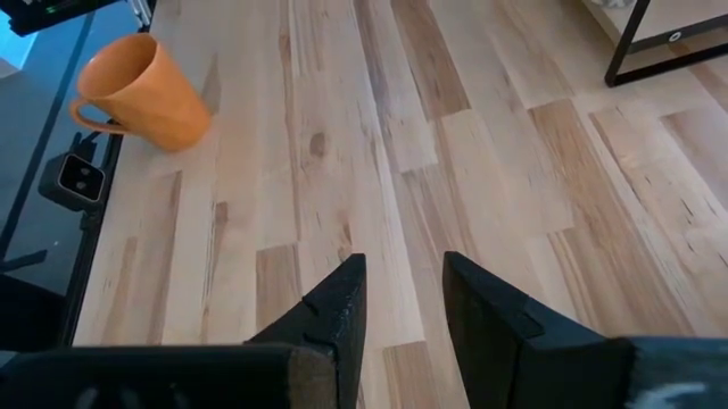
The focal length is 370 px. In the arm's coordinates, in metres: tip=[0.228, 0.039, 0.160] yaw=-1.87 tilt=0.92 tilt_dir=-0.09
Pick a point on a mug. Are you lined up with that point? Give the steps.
Mug: pixel (134, 84)
Spot straight below the gripper: (452, 355)
Error right in the picture ≈ -0.252 m
Error up in the picture ≈ 0.223 m
Picture right, in the arm's axes = (cos(yaw), sin(yaw)) = (cos(-1.87), sin(-1.87)) = (-0.295, -0.956)
Picture up, in the arm's axes = (-sin(yaw), cos(yaw)) = (0.956, -0.295)
Move = error right × picture right + error up × picture up = -0.252 × (-0.295, -0.956) + 0.223 × (0.956, -0.295) = (0.288, 0.175) m
Goal = tip + move = (0.228, 0.039) + (0.288, 0.175) = (0.516, 0.214) m
Distance to move = √(0.288² + 0.175²) = 0.337 m
Lined up (within 0.02 m)? 0.337 ≥ 0.02, so no
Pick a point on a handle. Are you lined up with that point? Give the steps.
Handle: pixel (94, 125)
Spot straight below the gripper: (452, 355)
Error right in the picture ≈ -0.345 m
Error up in the picture ≈ 0.230 m
Picture right, in the arm's axes = (cos(yaw), sin(yaw)) = (cos(-1.87), sin(-1.87)) = (-0.295, -0.956)
Picture up, in the arm's axes = (-sin(yaw), cos(yaw)) = (0.956, -0.295)
Move = error right × picture right + error up × picture up = -0.345 × (-0.295, -0.956) + 0.230 × (0.956, -0.295) = (0.322, 0.262) m
Goal = tip + move = (0.228, 0.039) + (0.322, 0.262) = (0.550, 0.301) m
Distance to move = √(0.322² + 0.262²) = 0.415 m
Lined up (within 0.02 m)? 0.415 ≥ 0.02, so no
